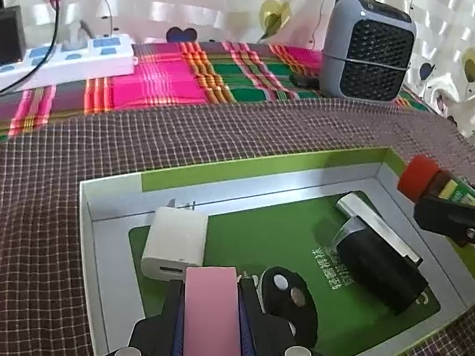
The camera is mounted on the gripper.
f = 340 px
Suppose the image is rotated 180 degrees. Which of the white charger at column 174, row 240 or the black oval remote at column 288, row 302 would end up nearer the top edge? the black oval remote
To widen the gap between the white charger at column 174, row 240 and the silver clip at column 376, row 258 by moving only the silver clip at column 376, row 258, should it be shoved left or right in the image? right
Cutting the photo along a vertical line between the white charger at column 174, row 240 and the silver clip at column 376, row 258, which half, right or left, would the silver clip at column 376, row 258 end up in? right
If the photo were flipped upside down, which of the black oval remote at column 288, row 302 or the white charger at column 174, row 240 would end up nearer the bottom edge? the white charger
